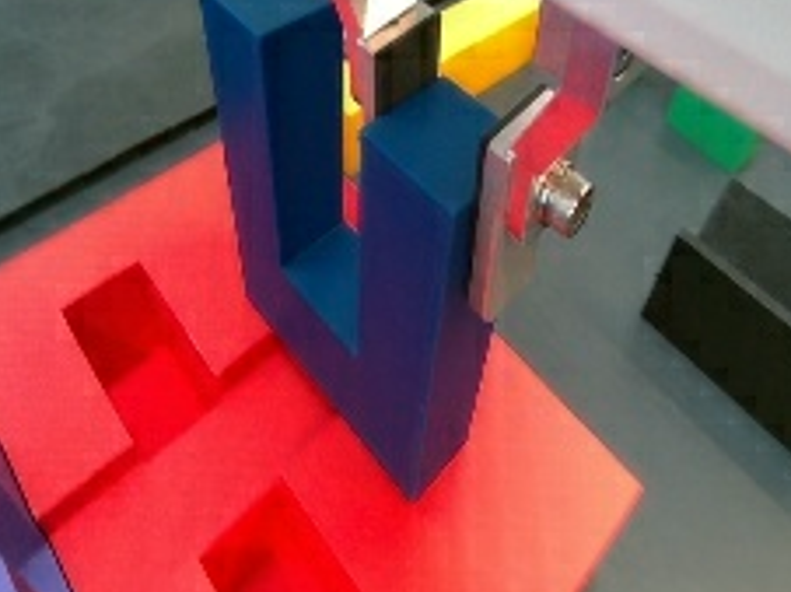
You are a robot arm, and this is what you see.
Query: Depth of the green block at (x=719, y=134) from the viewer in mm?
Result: 397
